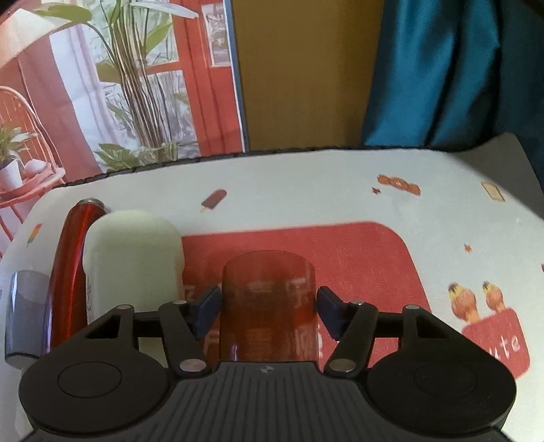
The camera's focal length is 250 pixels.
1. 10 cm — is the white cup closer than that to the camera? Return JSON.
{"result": false}
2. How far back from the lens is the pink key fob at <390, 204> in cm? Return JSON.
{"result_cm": null}
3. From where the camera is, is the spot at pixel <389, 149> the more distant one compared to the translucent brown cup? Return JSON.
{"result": true}
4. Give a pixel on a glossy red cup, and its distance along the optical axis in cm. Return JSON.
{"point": [69, 271], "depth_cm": 17.9}
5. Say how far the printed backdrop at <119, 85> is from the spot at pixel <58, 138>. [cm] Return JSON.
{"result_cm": 22.4}
